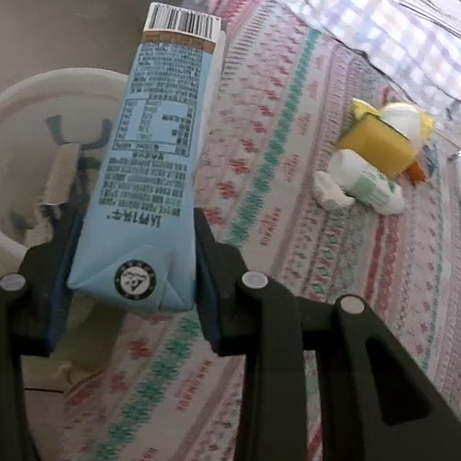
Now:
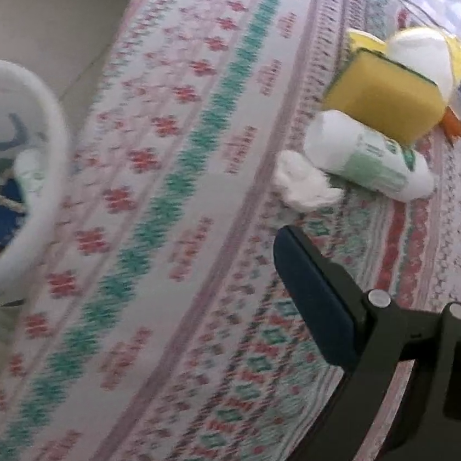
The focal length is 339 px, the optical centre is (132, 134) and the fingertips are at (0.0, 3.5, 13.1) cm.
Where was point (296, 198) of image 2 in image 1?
[329, 198]
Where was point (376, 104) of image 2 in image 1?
[374, 149]
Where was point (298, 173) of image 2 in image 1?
[328, 184]
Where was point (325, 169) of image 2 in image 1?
[342, 186]
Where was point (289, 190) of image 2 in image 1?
[324, 194]
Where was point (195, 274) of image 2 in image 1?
[274, 243]
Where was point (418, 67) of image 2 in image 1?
[400, 129]
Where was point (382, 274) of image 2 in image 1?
[373, 259]
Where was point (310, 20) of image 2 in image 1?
[326, 87]
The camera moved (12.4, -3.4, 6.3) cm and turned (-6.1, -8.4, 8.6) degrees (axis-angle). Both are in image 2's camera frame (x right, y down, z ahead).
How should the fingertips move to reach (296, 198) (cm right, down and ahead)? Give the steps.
Same point in image 1: (329, 198)
Lens distortion: too large to triangulate
Depth ~ 17.6 cm
Right of the camera ~ 9.4 cm
Down from the camera ~ 3.7 cm
From the fingertips = (right, down, depth) - fingertips = (9.4, 3.7, 17.6) - (0.0, 3.5, 13.1) = (9.4, 0.2, 4.5) cm
Between the fingers? no
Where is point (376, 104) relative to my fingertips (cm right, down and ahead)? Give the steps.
Same point in image 1: (374, 149)
Lens distortion: too large to triangulate
Depth ~ 17.8 cm
Right of the camera ~ 15.9 cm
Down from the camera ~ -1.9 cm
From the fingertips = (right, down, depth) - fingertips = (15.9, -1.9, 17.8) - (0.0, 3.5, 13.1) = (15.9, -5.4, 4.7) cm
Between the fingers? no
